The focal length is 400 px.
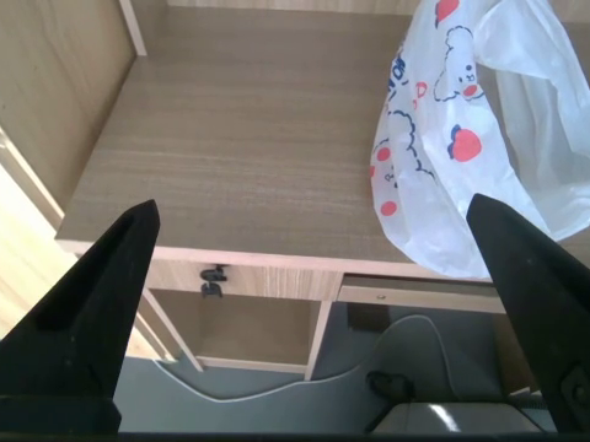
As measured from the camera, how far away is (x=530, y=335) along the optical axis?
0.334 ft

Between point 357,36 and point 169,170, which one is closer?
point 169,170

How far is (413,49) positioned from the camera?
0.401 metres

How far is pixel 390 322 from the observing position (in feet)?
3.677

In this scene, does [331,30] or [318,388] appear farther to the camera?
[318,388]

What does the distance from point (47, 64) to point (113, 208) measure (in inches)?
6.80

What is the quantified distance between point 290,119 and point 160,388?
31.12 inches

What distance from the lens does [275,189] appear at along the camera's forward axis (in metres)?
0.474

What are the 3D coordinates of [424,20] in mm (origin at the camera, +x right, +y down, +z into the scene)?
(124, -194, 401)

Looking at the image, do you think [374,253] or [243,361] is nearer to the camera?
[374,253]

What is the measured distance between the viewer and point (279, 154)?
0.506 m

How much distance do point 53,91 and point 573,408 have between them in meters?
0.524

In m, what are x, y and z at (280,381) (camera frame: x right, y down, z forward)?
(-0.038, 0.408, 1.017)

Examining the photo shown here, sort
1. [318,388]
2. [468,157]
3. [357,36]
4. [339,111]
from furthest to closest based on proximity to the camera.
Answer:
[318,388] > [357,36] > [339,111] > [468,157]

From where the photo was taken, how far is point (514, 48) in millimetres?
477

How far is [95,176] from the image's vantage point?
1.559ft

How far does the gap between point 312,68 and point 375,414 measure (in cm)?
80.9

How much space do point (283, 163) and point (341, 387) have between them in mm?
722

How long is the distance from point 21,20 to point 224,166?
9.85 inches

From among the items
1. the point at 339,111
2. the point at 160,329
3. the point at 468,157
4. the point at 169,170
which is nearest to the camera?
the point at 468,157

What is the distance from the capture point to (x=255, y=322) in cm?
99.2

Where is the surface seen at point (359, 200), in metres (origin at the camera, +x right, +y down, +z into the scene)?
(0.073, -0.022, 0.470)

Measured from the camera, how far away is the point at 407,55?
1.336 ft
